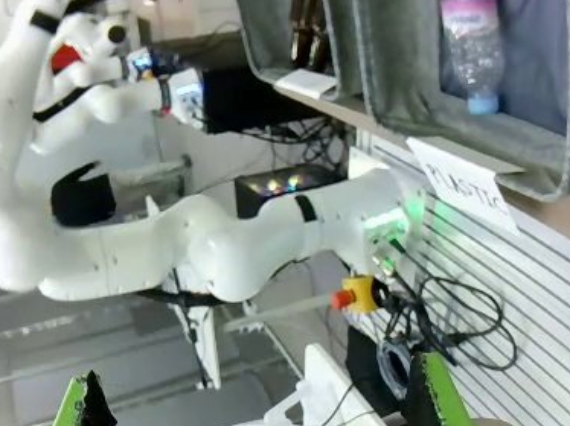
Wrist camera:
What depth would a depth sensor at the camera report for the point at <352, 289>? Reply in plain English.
Roughly 1136 millimeters from the viewpoint.
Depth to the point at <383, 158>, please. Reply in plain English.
I'd estimate 1033 millimeters.
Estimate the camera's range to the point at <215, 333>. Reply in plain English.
2346 millimeters from the camera.
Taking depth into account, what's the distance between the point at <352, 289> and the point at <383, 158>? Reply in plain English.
Looks like 283 millimeters.
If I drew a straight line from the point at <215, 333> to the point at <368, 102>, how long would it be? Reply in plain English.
Around 1888 millimeters.
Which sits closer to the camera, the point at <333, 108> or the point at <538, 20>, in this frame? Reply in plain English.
The point at <538, 20> is in front.
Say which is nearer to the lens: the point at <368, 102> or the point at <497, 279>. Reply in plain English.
Should be the point at <368, 102>.
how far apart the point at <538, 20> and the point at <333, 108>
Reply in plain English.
370 millimeters
